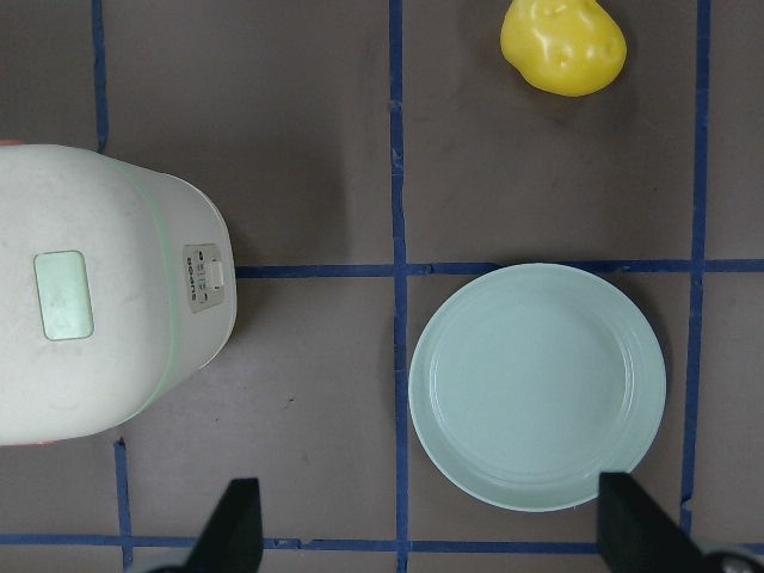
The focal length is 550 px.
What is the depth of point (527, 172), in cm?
44.5
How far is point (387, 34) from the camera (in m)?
0.44
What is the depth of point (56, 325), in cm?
28.3
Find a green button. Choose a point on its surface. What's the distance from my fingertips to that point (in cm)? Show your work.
Where the fingertips would meet: pixel (426, 490), depth ~ 16.0 cm
Green button: pixel (62, 277), depth ~ 28.1 cm
Ahead = object depth - fingertip depth = 28.1 - 16.0 = 12.1 cm
Right of the fingertips ~ -17.8 cm
Down from the fingertips ~ -6.3 cm
Total distance = sqrt(ahead**2 + right**2 + down**2) = sqrt(12.1**2 + (-17.8)**2 + (-6.3)**2) = 22.4 cm
